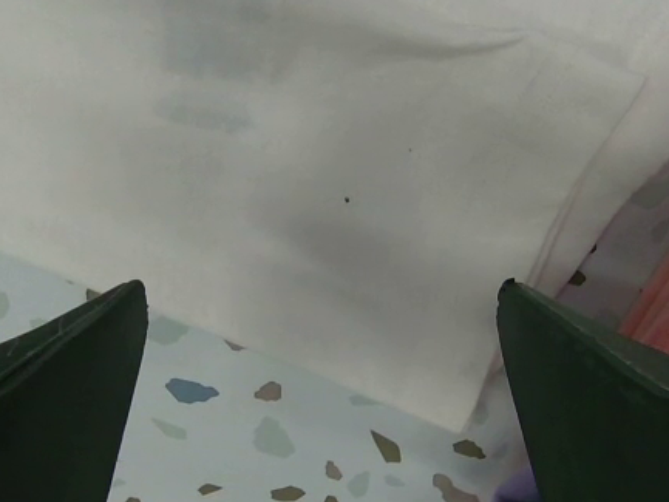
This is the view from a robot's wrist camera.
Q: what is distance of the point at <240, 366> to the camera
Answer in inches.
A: 8.9 in
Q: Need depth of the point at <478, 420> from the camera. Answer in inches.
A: 9.0 in
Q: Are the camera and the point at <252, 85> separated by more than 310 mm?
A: nope
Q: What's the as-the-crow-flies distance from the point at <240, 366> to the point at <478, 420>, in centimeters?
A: 9.0 cm
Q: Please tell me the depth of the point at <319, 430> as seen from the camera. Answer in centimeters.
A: 23.5 cm
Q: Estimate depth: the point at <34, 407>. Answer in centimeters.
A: 9.3 cm
